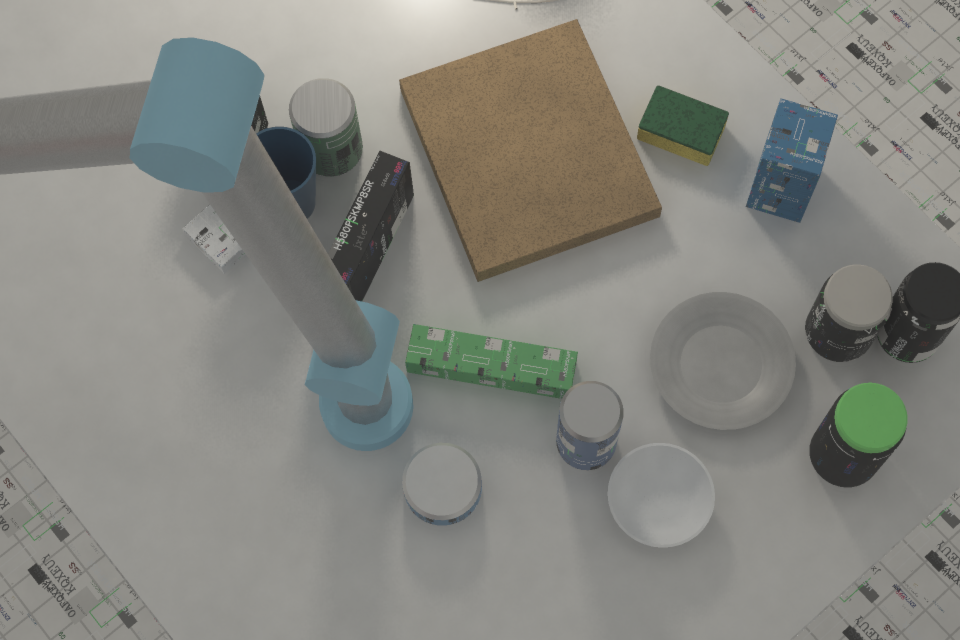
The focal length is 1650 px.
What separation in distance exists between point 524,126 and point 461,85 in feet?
0.297

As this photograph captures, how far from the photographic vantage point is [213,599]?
5.761ft

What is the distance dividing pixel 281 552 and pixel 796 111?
2.404 feet

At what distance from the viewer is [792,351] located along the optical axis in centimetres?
182.0

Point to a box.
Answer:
(791,160)

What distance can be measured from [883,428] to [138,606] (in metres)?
1.279

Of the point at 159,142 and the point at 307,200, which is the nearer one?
the point at 159,142

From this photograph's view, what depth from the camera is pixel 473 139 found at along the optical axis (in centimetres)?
190.0

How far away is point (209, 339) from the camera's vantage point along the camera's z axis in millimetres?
1854

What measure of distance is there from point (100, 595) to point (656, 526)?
1.066 m

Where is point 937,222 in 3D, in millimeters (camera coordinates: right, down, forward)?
(741, -158, 2674)

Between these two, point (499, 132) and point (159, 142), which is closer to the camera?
point (159, 142)

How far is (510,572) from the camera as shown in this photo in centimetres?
176.1

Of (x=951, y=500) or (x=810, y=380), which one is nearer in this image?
(x=810, y=380)

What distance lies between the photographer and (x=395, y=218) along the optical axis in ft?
6.114

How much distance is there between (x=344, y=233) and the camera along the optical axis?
5.890 feet

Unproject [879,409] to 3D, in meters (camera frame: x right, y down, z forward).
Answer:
(0.402, 0.090, 1.660)

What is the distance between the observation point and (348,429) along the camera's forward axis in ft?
5.841
